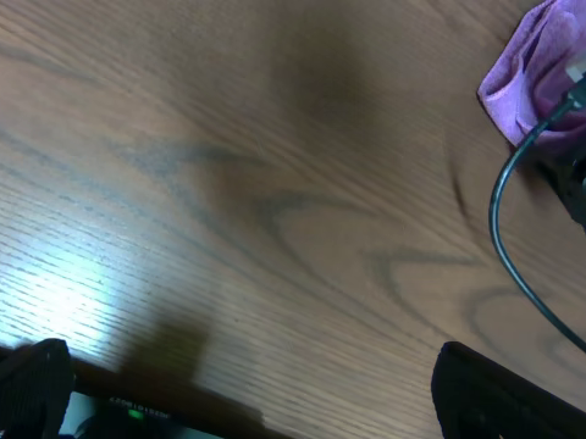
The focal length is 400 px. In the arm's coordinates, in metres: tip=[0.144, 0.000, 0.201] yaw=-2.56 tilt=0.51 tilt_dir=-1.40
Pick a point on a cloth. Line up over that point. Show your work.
Cloth: pixel (564, 24)
Spot straight below the gripper: (186, 265)
Error right in the image: about 0.335 m
Error up in the image: about 0.215 m
Image right, in the arm's axes = (cos(yaw), sin(yaw)) = (cos(-2.56), sin(-2.56)) = (-0.836, -0.549)
Image up, in the arm's axes = (-sin(yaw), cos(yaw)) = (0.549, -0.836)
Move = error right * image right + error up * image up = 0.335 * (-0.836, -0.549) + 0.215 * (0.549, -0.836) = (-0.162, -0.364) m
New position = tip + move = (0.144, 0.000) + (-0.162, -0.364) = (-0.018, -0.364) m
Length of the move = sqrt((-0.162)^2 + (-0.364)^2) = 0.398 m
Lined up before the move (within 0.02 m)? 0.398 >= 0.02, so no
